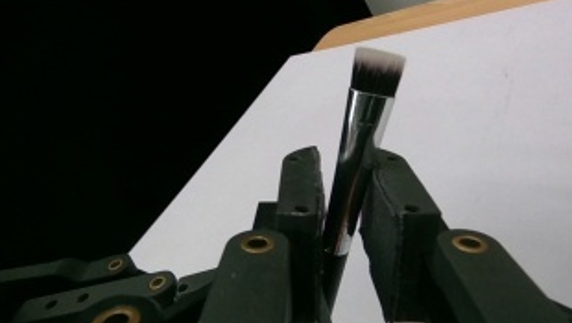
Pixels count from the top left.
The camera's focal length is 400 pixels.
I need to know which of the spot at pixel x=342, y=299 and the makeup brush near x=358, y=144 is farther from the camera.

The spot at pixel x=342, y=299, it's more distant.

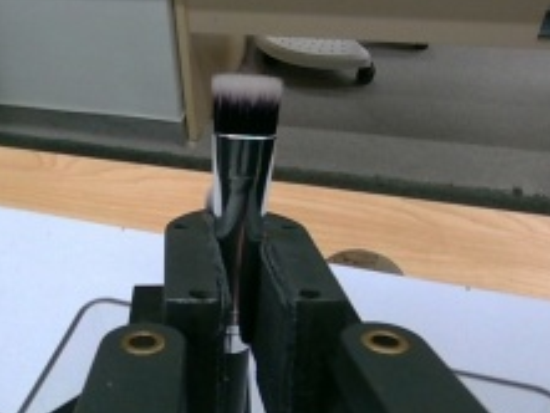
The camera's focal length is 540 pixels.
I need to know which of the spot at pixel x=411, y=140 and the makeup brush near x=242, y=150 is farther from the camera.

The spot at pixel x=411, y=140, it's more distant.

